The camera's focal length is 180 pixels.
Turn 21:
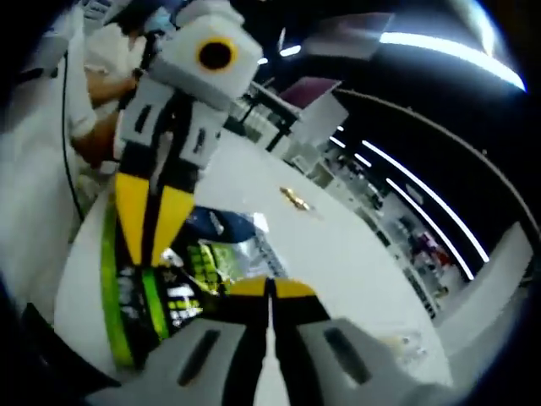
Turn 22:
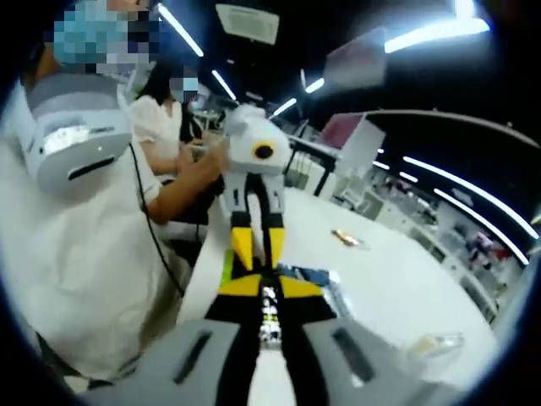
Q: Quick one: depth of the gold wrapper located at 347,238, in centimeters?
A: 39.5
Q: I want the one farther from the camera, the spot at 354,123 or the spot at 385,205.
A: spot at 385,205
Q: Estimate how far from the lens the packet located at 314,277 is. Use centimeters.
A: 22.2
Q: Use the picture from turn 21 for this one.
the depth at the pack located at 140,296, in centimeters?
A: 6.7
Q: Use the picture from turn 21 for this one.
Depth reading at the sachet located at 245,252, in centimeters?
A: 15.7
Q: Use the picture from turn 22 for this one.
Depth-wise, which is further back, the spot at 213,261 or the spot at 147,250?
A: spot at 147,250
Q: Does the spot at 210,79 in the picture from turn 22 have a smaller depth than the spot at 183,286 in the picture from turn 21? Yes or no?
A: no
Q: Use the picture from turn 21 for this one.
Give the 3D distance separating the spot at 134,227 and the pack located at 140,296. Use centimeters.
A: 4.0
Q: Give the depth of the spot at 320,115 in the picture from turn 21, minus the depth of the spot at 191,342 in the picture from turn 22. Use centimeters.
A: 387.9
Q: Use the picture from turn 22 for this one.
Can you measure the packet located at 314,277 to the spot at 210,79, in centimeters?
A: 611.0
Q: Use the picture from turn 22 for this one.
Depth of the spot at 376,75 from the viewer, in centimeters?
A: 48.2
